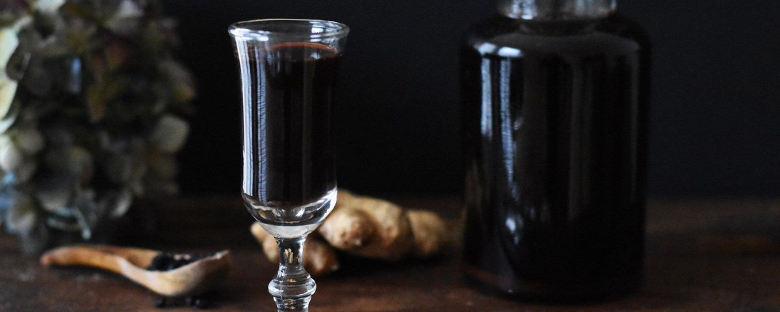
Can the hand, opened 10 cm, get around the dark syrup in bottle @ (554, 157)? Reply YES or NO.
YES
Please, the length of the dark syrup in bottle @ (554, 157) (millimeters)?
around 130 mm
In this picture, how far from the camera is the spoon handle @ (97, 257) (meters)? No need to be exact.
It's about 0.69 m away.
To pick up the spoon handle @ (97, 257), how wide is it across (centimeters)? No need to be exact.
Approximately 1 cm.
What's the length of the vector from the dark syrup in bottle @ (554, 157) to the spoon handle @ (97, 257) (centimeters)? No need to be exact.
Around 24 cm.
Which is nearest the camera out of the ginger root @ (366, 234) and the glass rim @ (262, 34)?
That would be the glass rim.
